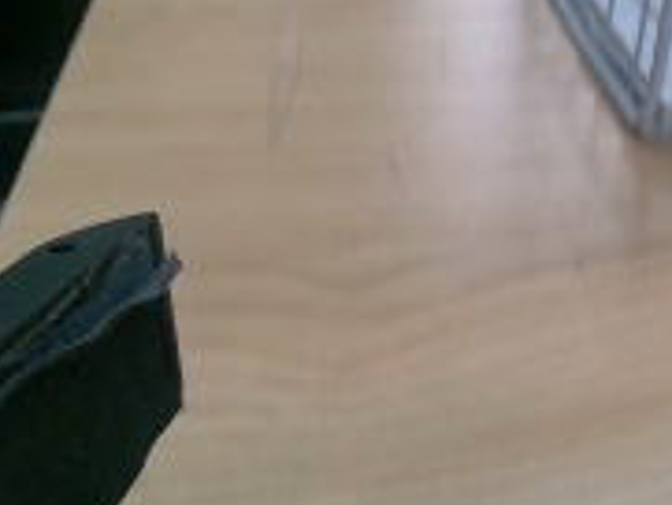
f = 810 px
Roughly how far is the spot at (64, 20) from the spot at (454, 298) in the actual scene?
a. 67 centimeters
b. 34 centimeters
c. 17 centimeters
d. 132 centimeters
d.
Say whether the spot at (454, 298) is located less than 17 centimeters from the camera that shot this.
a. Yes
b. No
b.
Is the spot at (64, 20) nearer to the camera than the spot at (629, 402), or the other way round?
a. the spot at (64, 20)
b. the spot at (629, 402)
b.
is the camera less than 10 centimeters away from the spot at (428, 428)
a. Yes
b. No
b.
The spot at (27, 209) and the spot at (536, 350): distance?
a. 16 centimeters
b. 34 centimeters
a.
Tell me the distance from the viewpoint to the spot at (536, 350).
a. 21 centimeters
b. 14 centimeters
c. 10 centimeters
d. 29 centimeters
a.
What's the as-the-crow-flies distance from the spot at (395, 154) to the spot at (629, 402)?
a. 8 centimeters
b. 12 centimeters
b.
